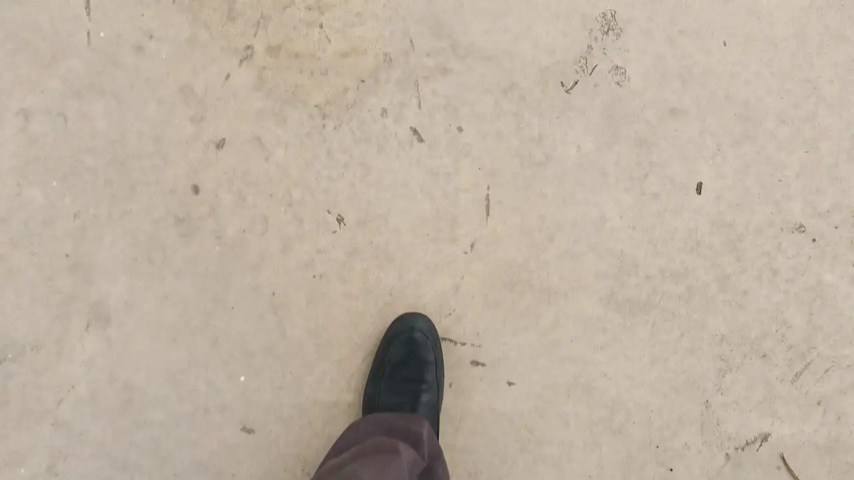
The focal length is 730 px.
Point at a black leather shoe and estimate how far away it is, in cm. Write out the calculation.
Location: (407, 371)
Edges: (401, 412), (415, 313)
Size in the image = √((415 − 401)² + (412 − 313)²) = 100 px
Real size ≈ 13.0 cm
Distance from the camera = focal length × real size / size in the image = 730 × 13.0 / 100 = 94.9 cm
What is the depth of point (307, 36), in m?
0.97
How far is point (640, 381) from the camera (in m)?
0.97
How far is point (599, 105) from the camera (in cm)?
97.2
